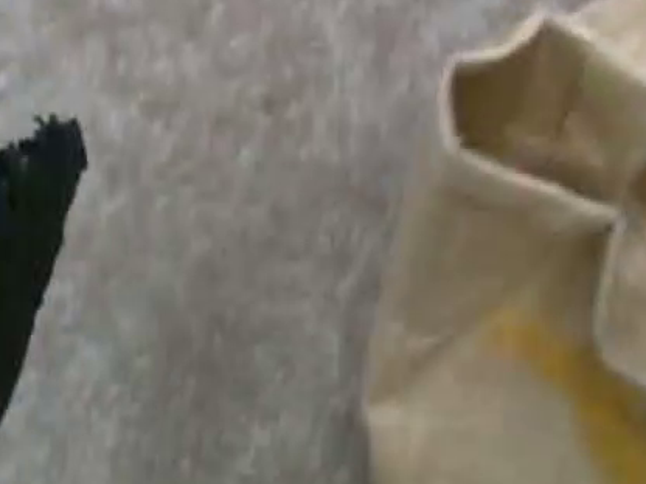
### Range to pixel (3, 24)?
197 millimeters

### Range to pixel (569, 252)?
121 millimeters

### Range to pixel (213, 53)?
196 millimeters

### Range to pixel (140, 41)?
197 millimeters

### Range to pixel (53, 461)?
160 millimeters

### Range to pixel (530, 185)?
111 millimeters

